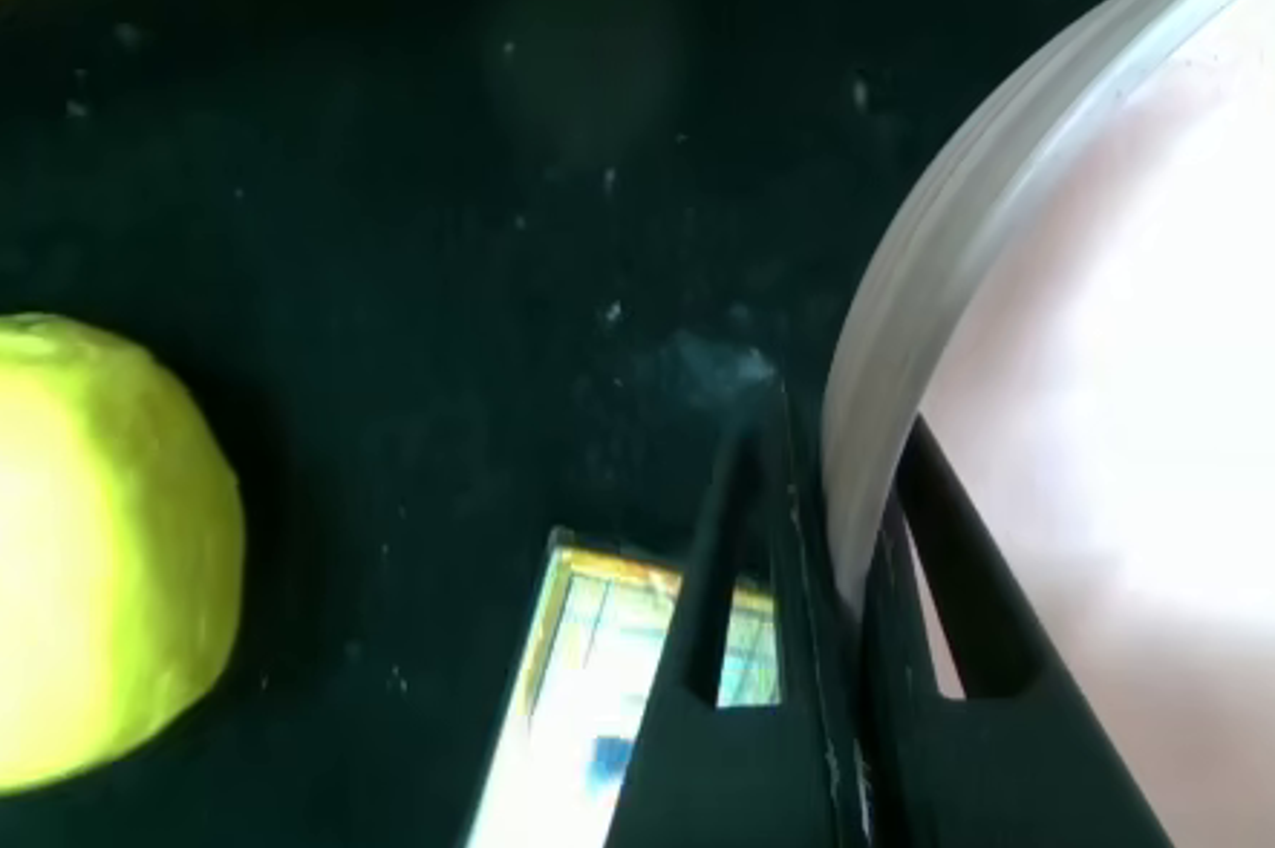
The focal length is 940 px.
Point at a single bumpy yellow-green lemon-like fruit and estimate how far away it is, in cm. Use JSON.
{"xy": [12, 555], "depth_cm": 13.7}
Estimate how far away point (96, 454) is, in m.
0.143
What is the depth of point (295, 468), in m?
0.193
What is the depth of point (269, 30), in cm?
17.8
